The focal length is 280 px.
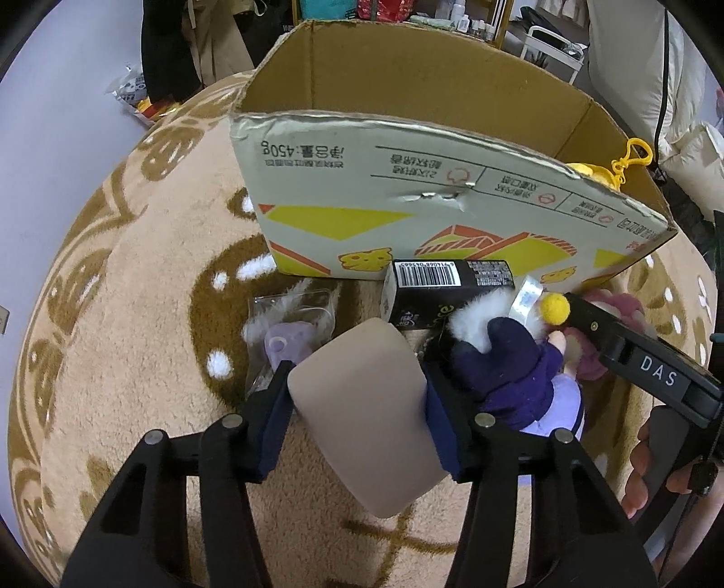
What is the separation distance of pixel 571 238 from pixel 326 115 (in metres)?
0.125

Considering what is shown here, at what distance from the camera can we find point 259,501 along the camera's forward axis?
4.64 inches

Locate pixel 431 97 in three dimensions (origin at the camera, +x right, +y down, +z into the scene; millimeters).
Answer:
(58, -155, 173)

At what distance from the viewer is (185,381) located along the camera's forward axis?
14.0cm

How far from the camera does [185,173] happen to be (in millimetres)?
211

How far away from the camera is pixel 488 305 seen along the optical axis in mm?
117

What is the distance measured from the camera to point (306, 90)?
0.537ft

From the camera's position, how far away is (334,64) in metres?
0.149

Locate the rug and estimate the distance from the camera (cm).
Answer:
[136,362], 13.9 cm

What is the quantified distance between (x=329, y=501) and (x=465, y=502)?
8.0 cm

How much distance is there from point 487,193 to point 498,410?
3.36 inches

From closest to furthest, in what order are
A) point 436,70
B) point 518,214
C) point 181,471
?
point 181,471, point 518,214, point 436,70

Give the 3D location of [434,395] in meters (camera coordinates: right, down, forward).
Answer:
(0.027, 0.036, 0.093)

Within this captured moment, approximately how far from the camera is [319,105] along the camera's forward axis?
186mm

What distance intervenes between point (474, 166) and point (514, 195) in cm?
2.3

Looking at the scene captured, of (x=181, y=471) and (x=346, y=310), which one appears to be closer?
(x=181, y=471)

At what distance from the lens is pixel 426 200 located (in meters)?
0.095

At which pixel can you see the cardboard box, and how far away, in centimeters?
[407,199], 9.5 centimeters

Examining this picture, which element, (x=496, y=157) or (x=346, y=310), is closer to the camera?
(x=496, y=157)
